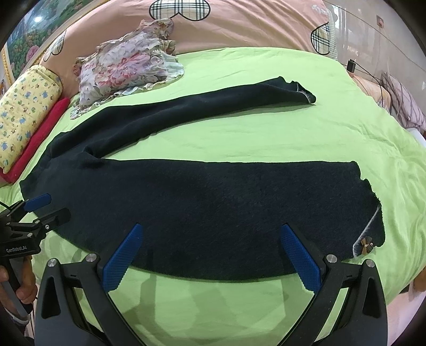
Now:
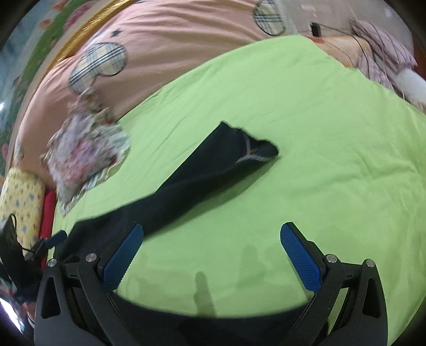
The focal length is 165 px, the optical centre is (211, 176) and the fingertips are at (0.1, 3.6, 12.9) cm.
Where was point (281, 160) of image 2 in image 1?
[315, 106]
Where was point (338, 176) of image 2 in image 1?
[349, 125]
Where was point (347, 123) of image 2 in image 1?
[357, 111]
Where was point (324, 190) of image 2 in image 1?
[341, 126]
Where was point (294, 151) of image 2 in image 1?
[324, 106]
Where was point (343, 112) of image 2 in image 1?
[356, 106]
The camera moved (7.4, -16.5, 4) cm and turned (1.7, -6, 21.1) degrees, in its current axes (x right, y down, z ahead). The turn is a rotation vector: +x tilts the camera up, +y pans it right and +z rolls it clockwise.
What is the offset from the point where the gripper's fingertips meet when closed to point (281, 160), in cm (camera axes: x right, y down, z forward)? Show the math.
Same point in image 1: (315, 106)
Lens distortion: too large to triangulate
Estimated depth ≈ 18.0 cm
Right of the camera ≈ 8.1 cm
Down from the camera ≈ -1.9 cm
Offset = (right, down, depth) - fingertips = (8.1, -1.9, 18.0) - (0.1, 3.6, 12.9) = (8.0, -5.5, 5.1) cm
Between the fingers? no
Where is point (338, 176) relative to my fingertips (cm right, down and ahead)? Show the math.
Same point in image 1: (349, 125)
Lens distortion: too large to triangulate
Estimated depth ≈ 13.6 cm
Right of the camera ≈ 13.5 cm
Down from the camera ≈ -0.1 cm
Offset = (right, down, depth) - fingertips = (13.5, -0.1, 13.6) - (0.1, 3.6, 12.9) = (13.4, -3.7, 0.7) cm
Between the fingers? no
